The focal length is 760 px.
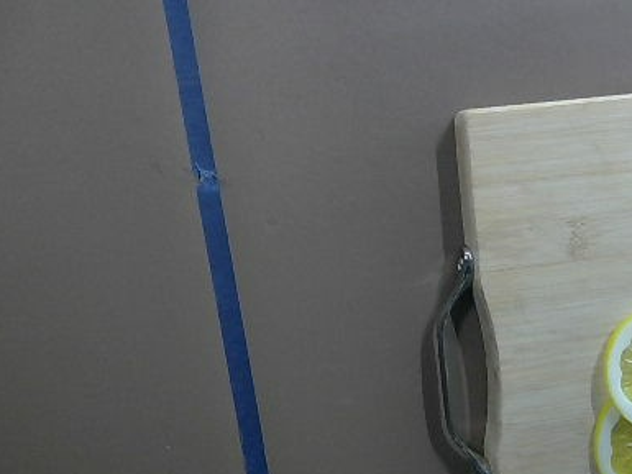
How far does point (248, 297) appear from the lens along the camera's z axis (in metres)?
0.352

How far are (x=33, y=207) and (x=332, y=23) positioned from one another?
6.03 inches

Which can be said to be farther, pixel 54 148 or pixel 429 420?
pixel 429 420

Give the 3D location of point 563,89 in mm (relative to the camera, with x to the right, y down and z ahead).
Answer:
(118, -71, 356)

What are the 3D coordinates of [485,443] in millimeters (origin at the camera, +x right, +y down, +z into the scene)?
(81, 100, 364)

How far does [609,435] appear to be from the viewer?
35.4 centimetres

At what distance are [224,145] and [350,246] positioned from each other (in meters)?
0.073

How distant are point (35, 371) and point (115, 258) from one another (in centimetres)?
6.0

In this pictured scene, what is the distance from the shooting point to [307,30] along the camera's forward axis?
0.344 metres

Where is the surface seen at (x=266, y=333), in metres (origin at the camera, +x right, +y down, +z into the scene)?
(-0.022, 0.044, 0.354)

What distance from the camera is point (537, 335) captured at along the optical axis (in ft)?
1.148

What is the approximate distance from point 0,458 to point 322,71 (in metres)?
0.222

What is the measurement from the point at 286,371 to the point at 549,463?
5.21 inches

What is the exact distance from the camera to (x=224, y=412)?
35.5cm

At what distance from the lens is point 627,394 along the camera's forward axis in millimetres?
349

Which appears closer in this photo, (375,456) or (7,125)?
(7,125)

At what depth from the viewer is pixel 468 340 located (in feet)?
1.184

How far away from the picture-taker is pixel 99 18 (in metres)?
0.337

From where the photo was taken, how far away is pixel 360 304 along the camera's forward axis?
35.6 cm

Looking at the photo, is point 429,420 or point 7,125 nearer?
point 7,125

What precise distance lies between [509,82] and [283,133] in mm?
109
